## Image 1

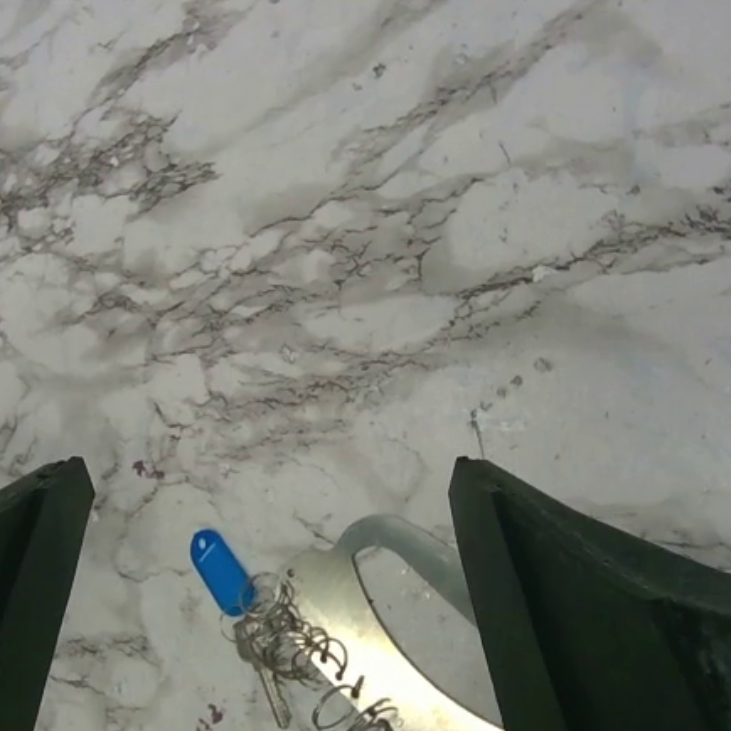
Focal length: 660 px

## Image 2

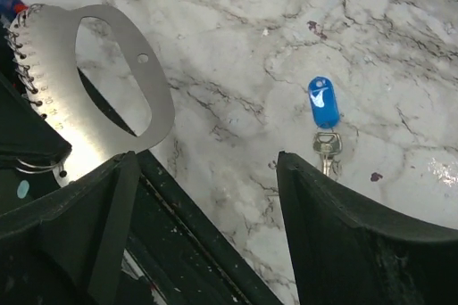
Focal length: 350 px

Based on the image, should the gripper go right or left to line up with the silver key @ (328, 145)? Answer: Right
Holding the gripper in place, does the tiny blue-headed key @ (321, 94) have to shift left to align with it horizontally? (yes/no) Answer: Yes
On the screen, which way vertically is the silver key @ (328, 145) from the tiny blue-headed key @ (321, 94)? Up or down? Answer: Down
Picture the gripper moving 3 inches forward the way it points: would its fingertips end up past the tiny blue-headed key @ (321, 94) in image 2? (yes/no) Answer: No
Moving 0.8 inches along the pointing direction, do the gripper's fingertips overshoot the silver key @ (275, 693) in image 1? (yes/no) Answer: Yes
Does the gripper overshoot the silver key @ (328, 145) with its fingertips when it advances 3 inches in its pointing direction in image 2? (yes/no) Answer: No
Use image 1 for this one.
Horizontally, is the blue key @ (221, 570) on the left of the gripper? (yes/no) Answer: Yes
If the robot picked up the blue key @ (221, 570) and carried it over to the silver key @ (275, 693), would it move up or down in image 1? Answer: Down
